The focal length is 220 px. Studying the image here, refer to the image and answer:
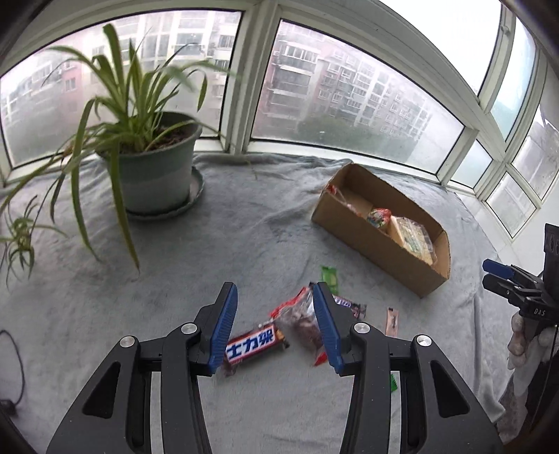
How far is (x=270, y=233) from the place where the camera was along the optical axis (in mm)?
307

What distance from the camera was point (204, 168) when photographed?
37.3cm

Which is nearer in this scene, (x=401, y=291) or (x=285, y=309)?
(x=285, y=309)

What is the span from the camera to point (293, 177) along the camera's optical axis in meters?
0.419

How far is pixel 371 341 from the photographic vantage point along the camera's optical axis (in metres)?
0.066

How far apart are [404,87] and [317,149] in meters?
0.322

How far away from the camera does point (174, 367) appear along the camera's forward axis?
0.054m

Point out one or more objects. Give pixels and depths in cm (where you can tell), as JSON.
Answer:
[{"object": "potted spider plant", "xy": [154, 164], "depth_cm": 20.2}, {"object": "black cable", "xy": [23, 379]}]

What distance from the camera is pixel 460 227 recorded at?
52.5cm

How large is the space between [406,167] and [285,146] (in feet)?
1.560

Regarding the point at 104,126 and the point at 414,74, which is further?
the point at 414,74

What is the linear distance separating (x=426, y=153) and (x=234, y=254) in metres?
0.789

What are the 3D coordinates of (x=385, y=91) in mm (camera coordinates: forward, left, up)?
(412, -284, 364)

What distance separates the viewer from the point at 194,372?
0.063 m

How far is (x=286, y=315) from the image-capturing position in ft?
0.703

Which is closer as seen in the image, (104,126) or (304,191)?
(104,126)

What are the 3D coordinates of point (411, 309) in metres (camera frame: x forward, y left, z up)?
(0.272, -0.214, -0.121)

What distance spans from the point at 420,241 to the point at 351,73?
38.7 centimetres
